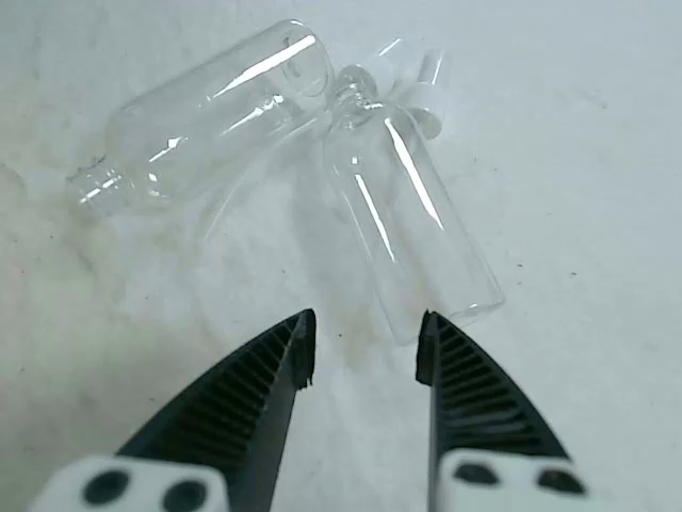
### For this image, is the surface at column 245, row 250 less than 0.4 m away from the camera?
yes

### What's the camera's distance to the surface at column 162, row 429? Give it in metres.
0.086 m

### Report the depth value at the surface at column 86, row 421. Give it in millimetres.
159 mm

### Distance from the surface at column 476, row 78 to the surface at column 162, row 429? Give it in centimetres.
24.7 cm

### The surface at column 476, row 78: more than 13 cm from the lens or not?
yes

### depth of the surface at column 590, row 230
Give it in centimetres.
23.6 cm

